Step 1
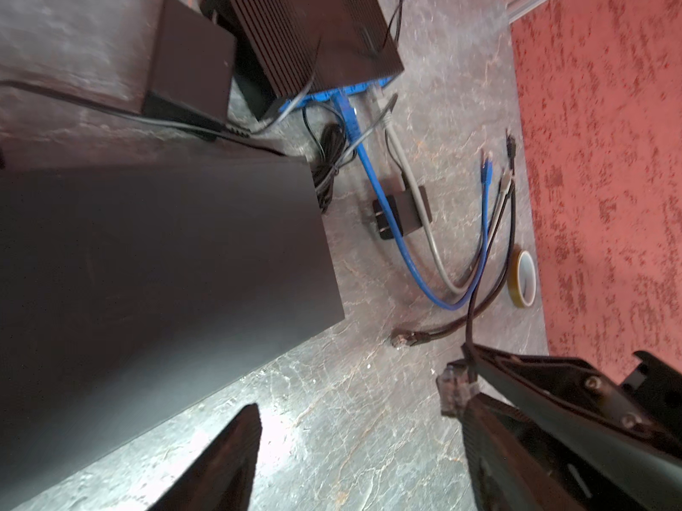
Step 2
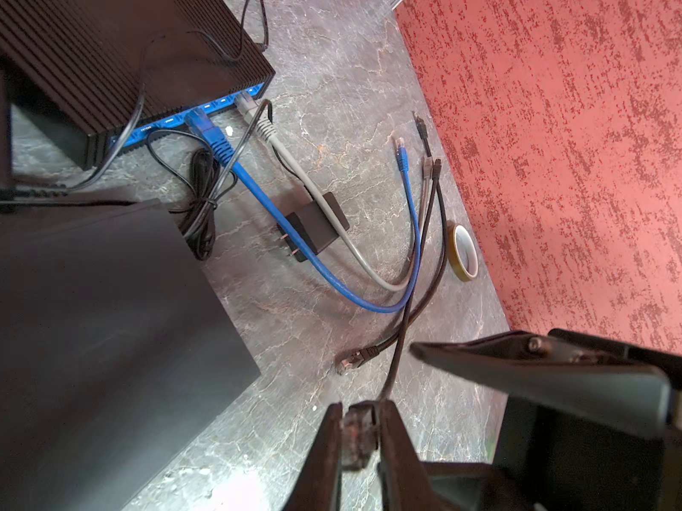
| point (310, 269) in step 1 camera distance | 179 millimetres. |
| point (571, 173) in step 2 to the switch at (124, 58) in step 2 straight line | 626 millimetres. |
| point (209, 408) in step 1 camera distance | 163 millimetres. |
